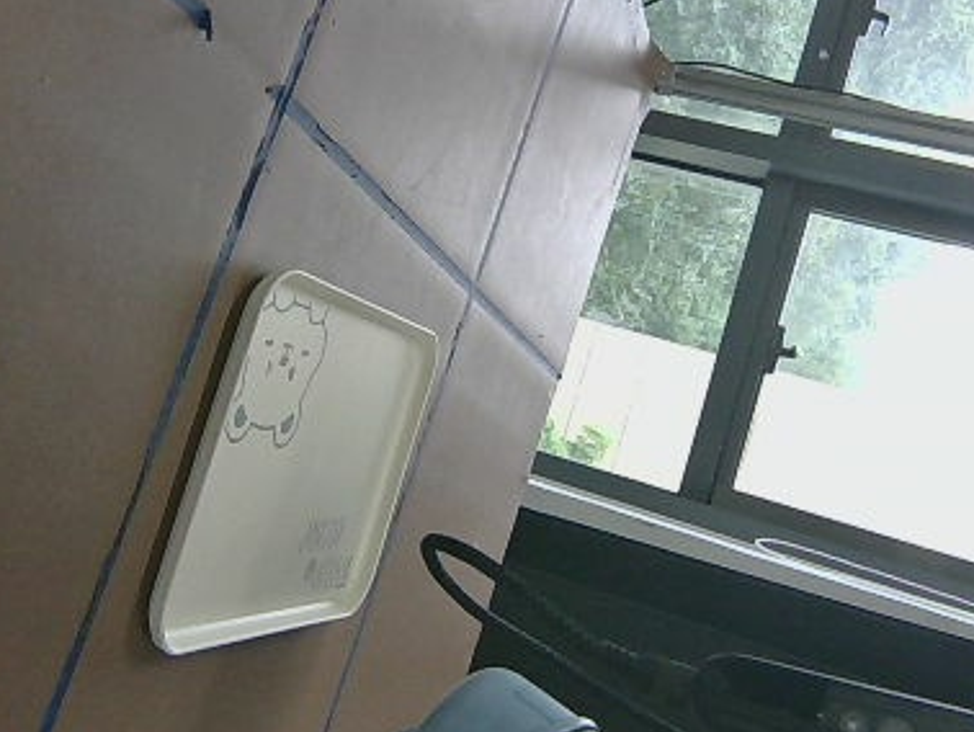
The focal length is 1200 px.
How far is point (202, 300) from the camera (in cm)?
61.8
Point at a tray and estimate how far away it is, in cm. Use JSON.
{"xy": [325, 385], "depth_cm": 78.2}
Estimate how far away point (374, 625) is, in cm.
99.5
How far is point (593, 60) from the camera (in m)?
1.202
